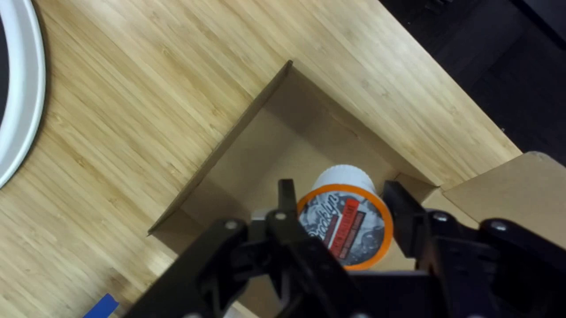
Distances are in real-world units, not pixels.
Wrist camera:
distance between the spot at pixel (553,58) and the spot at pixel (211,14) - 136.9 cm
distance the spot at pixel (42,52) to the spot at pixel (521,204) - 39.6 cm
deeper of the spot at pixel (521,204) and the spot at pixel (238,294) - The spot at pixel (521,204)
depth difference (the spot at pixel (42,52) farther than the spot at pixel (551,206)) - 8.3 cm
proximity winner the spot at pixel (127,29) vs the spot at pixel (553,58) - The spot at pixel (127,29)
the spot at pixel (551,206) / the spot at pixel (127,29) distance - 35.3 cm
